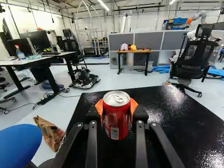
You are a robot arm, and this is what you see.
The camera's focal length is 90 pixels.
| the paper bag @ (51, 133) depth estimate (centimetres) | 84.1 |
| the point at (135, 71) depth estimate (centimetres) | 304.7 |
| the smooth metal lid @ (116, 98) depth estimate (centimetres) | 17.4 |
| the soda can @ (111, 121) depth estimate (centimetres) | 17.3 |
| the point at (69, 99) depth estimate (centimetres) | 175.2 |
| the point at (135, 44) depth estimate (centimetres) | 271.1 |
| line length the point at (206, 158) to the smooth metal lid @ (116, 98) (centimetres) | 22.6 |
